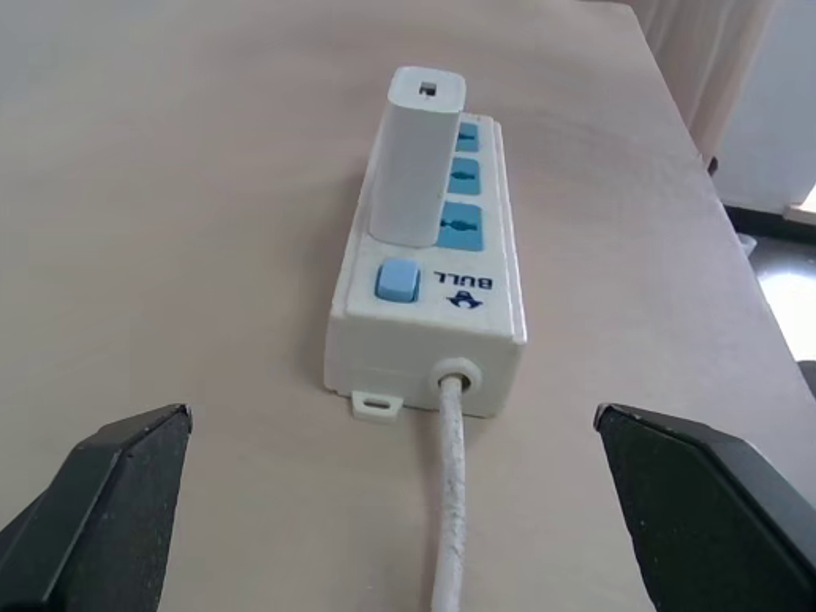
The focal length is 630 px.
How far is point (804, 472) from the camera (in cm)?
19.4
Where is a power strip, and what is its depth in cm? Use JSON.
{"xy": [435, 309], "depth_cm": 17.8}
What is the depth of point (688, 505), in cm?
7.8
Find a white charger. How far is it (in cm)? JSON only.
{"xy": [416, 154], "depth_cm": 17.5}
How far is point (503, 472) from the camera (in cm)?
18.6
